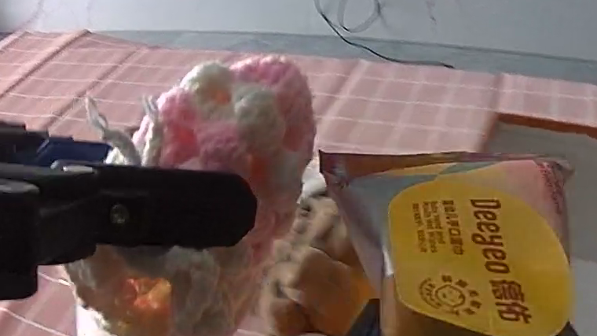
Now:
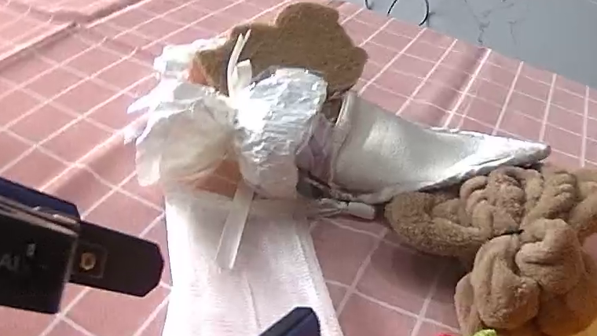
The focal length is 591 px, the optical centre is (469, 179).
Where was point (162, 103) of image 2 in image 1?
hidden
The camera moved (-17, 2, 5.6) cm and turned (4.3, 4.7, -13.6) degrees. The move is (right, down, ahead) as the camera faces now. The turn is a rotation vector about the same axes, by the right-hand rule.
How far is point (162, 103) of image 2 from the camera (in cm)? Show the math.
Match in image 1: hidden, so can't triangulate
Estimated depth ≈ 28.3 cm
